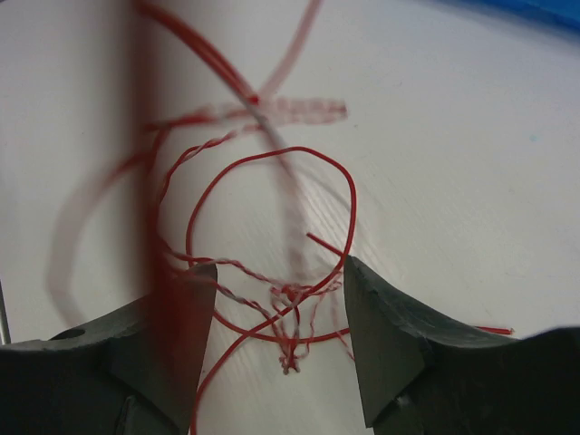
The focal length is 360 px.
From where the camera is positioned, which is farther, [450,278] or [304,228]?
[304,228]

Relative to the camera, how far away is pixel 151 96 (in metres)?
0.33

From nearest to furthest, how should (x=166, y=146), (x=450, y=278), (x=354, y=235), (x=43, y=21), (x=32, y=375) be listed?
1. (x=32, y=375)
2. (x=450, y=278)
3. (x=354, y=235)
4. (x=166, y=146)
5. (x=43, y=21)

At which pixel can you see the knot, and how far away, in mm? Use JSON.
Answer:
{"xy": [288, 295], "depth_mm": 245}

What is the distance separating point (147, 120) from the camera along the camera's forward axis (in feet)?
1.05

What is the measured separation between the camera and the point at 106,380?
0.06 m

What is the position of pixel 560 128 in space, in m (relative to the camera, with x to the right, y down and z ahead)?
(0.189, -0.064, 0.249)

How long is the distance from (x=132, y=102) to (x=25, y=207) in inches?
5.24

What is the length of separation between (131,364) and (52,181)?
1.034ft

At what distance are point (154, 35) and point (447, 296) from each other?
35.8cm

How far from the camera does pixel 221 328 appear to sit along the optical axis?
246 mm

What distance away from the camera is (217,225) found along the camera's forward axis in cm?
27.3

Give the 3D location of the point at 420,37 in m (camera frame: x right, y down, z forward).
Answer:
(0.107, -0.152, 0.297)

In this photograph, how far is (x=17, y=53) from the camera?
1.276ft

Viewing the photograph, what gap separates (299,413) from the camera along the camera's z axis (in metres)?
0.22

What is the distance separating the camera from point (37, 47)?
0.39m

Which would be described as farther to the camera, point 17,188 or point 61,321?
point 17,188

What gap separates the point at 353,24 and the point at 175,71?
0.17 m
